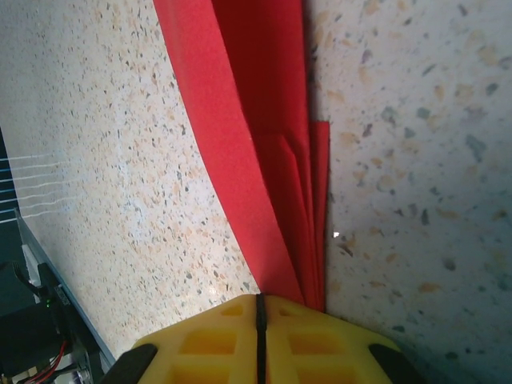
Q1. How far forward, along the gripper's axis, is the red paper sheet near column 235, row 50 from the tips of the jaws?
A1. 1.0 centimetres

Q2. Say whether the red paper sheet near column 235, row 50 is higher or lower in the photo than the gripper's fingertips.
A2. higher

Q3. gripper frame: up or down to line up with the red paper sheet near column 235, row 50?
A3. up

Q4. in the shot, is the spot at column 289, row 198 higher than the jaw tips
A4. yes

